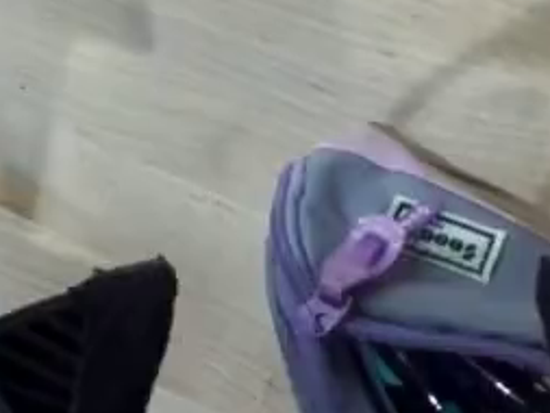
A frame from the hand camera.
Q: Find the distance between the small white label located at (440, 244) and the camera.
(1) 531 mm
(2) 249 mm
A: (2) 249 mm
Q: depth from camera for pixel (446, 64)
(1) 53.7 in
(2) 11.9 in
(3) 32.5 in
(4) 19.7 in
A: (2) 11.9 in
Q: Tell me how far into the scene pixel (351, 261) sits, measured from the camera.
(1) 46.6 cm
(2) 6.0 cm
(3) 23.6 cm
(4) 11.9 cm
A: (3) 23.6 cm
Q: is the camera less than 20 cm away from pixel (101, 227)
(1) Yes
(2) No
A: (2) No
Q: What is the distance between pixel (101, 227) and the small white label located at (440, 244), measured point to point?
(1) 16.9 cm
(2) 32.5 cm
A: (1) 16.9 cm
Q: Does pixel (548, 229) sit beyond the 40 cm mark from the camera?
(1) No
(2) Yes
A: (1) No
